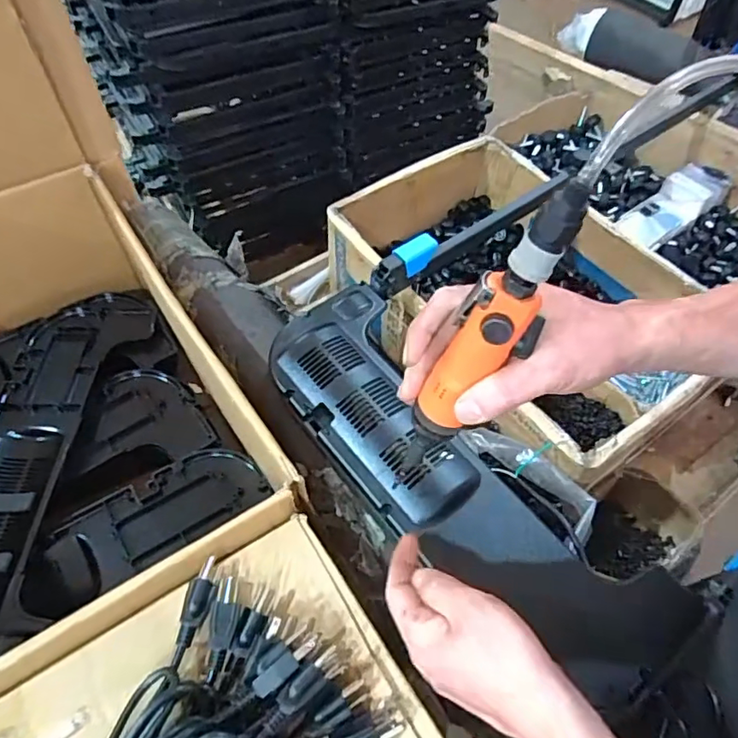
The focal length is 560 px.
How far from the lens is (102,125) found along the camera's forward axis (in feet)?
2.448

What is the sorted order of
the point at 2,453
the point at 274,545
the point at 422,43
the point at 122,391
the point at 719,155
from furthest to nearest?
the point at 422,43 > the point at 719,155 > the point at 122,391 > the point at 2,453 > the point at 274,545

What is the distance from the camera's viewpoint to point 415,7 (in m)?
1.461

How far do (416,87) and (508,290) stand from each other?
1.542 metres

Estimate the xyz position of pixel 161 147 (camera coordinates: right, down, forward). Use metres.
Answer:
(-0.517, -0.551, 1.382)

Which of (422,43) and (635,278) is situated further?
(422,43)

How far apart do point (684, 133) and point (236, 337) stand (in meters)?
0.868

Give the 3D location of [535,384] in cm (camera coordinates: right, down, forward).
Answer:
(10.6, 1.0, 35.3)

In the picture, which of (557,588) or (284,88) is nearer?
(557,588)

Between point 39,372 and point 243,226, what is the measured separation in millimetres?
1028

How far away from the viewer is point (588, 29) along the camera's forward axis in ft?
3.885

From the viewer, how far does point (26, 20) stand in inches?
24.22

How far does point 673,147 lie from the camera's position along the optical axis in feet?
3.305

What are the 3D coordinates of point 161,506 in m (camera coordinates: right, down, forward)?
(-0.246, 0.163, 0.657)

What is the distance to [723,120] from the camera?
0.997 m

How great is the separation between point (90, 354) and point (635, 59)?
1236mm

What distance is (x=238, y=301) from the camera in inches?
28.30

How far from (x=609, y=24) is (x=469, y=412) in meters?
1.186

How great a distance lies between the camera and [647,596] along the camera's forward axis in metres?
0.494

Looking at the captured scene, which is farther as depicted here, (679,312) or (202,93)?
(202,93)

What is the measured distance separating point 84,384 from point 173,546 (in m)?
0.254

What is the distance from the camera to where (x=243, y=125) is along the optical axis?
1.459m

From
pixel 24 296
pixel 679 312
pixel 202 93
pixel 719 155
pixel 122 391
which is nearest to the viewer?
pixel 679 312
